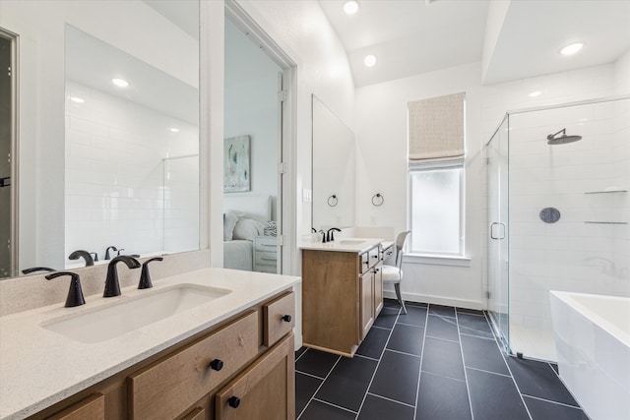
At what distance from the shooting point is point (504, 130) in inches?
99.7

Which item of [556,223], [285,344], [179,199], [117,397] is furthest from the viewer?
[556,223]

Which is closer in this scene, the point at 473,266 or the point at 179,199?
the point at 179,199

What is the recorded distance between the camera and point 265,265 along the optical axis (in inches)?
141

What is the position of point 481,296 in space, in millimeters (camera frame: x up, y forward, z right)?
(-1021, 3119, 1967)

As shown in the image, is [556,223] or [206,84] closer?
[206,84]

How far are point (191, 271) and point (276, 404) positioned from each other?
0.67 metres

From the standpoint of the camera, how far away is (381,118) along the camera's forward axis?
142 inches

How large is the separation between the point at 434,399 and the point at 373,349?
2.08 ft

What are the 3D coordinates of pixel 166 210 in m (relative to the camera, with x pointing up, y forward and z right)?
(0.00, 1.23, -0.69)

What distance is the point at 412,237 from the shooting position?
3.51m

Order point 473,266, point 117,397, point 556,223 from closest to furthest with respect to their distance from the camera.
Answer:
point 117,397
point 556,223
point 473,266

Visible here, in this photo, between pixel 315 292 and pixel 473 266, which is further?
pixel 473 266

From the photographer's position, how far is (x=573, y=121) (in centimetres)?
258

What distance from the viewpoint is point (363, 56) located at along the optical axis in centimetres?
335

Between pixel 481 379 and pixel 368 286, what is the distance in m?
0.98

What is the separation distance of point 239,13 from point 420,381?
2646 mm

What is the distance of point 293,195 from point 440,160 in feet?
6.93

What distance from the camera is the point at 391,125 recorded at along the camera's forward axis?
11.7ft

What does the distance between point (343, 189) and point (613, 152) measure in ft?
8.47

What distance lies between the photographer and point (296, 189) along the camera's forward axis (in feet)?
7.18

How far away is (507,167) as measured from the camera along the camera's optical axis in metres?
2.44

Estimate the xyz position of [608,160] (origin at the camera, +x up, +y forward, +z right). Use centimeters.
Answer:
(46, 249, 276)
